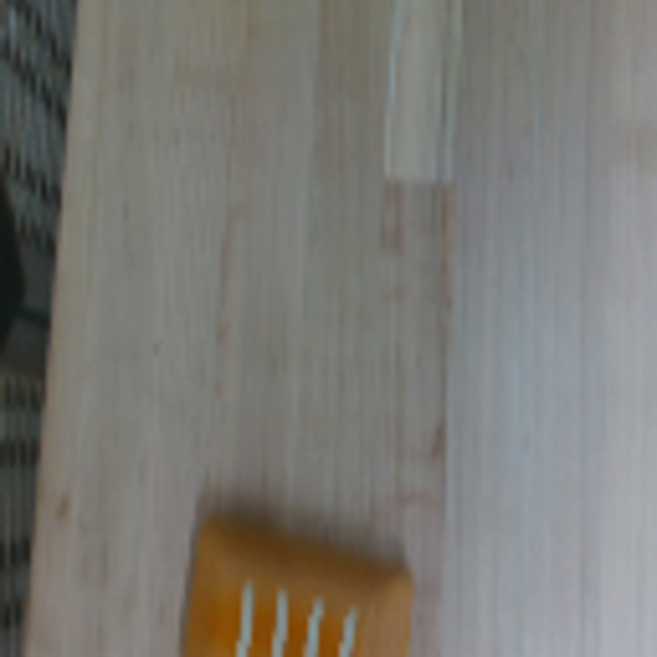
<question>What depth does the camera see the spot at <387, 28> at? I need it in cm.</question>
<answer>about 30.3 centimetres</answer>
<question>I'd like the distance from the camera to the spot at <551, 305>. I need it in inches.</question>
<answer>about 11.3 inches</answer>
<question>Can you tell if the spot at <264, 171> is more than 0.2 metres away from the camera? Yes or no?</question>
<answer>yes</answer>
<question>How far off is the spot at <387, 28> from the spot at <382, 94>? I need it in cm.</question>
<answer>about 2.4 centimetres</answer>
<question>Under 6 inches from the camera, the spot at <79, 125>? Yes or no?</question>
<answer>no</answer>
